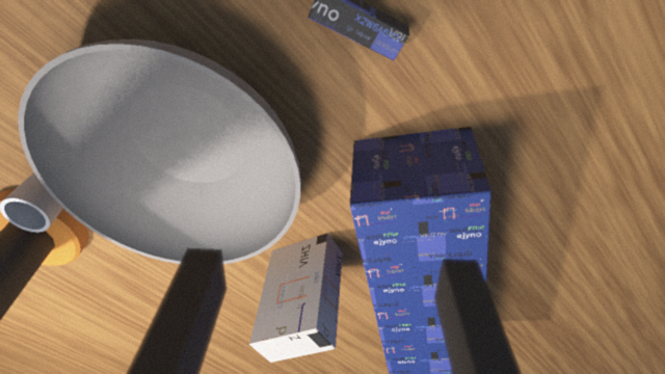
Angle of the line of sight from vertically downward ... 41 deg
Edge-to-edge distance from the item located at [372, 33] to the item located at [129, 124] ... 54 mm
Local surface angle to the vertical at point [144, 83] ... 63 deg
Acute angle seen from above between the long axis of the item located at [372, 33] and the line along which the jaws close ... 24 deg
